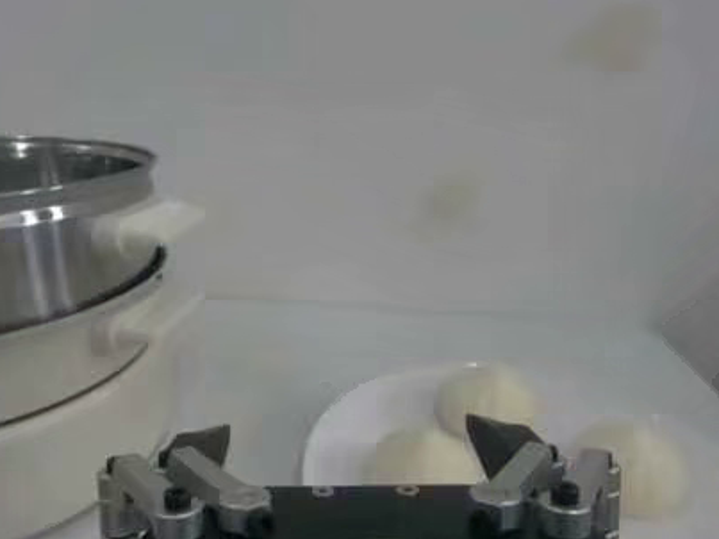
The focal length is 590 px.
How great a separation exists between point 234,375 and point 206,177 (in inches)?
10.60

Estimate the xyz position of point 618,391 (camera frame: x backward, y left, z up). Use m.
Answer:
(-0.599, -0.258, -0.123)

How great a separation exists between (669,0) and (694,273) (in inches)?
12.05

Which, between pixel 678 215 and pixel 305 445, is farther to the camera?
pixel 678 215

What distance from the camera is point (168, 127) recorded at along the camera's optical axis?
69.9 cm

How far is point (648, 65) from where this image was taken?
2.173 ft

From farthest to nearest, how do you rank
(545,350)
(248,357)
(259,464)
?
(545,350)
(248,357)
(259,464)

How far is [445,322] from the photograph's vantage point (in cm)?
72.5

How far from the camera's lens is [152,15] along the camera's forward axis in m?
0.67

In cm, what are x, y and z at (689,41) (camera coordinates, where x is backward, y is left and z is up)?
(-65.5, -35.0, 24.1)

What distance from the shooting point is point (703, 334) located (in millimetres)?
742

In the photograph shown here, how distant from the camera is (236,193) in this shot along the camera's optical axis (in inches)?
28.13

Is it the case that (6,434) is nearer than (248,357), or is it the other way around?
(6,434)

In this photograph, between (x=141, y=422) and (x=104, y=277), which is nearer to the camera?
(x=104, y=277)

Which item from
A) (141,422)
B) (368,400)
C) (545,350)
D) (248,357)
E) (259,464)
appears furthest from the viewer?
(545,350)

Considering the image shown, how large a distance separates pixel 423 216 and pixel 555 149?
0.545 feet

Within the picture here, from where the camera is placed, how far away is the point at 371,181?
27.76 inches

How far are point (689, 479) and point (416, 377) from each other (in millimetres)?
225

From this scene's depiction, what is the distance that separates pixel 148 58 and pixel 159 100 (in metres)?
0.05

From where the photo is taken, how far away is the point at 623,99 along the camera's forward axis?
2.207ft

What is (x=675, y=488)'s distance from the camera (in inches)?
16.47

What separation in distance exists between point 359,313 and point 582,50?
0.38m

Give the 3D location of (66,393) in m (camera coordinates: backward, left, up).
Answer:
(-0.317, 0.165, -0.070)
